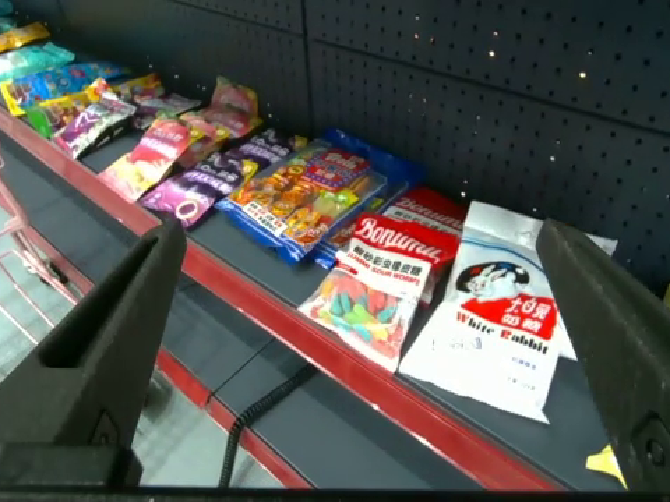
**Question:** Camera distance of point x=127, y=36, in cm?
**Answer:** Its depth is about 99.3 centimetres.

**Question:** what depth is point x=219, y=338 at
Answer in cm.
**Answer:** Approximately 97.7 centimetres.

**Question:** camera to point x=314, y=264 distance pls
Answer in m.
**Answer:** The depth is 0.566 metres.

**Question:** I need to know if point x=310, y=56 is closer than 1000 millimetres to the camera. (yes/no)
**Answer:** yes

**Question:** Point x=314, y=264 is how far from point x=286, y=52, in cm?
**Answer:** Best guess: 36.1 centimetres.

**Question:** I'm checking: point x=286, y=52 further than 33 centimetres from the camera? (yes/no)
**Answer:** yes

